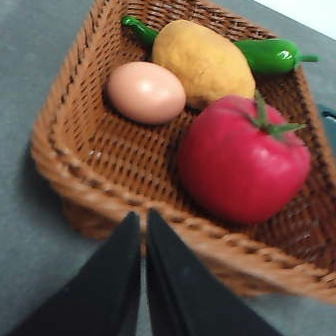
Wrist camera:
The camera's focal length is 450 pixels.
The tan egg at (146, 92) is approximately 59 millimetres in width.
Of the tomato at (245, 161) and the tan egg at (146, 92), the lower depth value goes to the tomato.
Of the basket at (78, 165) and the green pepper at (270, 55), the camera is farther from the green pepper.
